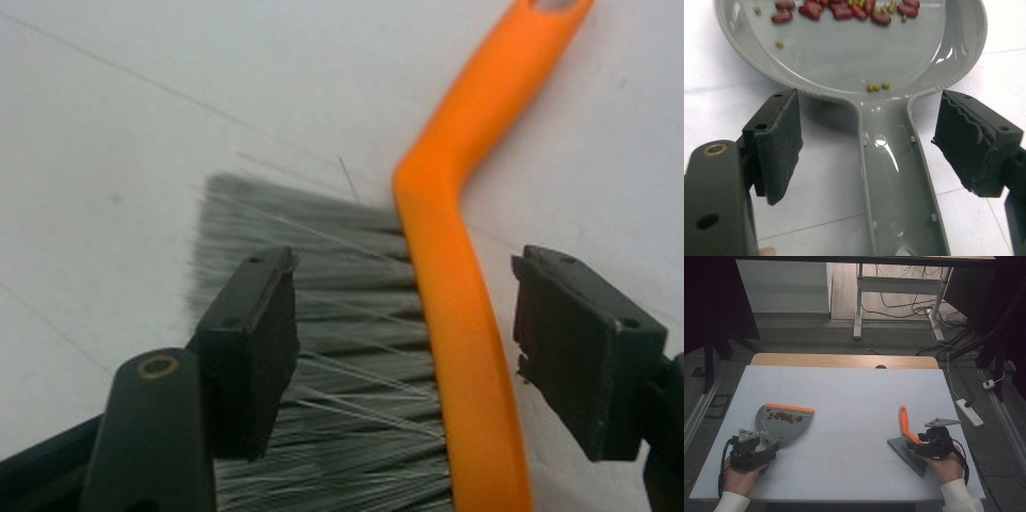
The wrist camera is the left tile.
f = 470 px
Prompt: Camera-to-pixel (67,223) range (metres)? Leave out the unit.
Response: 0.168

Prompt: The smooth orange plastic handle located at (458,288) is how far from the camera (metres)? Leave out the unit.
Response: 0.104

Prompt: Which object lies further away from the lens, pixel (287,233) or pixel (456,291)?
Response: pixel (287,233)

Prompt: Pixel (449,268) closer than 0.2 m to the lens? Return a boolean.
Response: True

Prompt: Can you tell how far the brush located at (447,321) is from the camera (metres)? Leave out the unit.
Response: 0.101

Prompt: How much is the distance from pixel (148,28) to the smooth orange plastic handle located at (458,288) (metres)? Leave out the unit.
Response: 0.182

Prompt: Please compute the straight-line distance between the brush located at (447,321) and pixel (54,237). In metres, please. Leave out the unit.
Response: 0.141

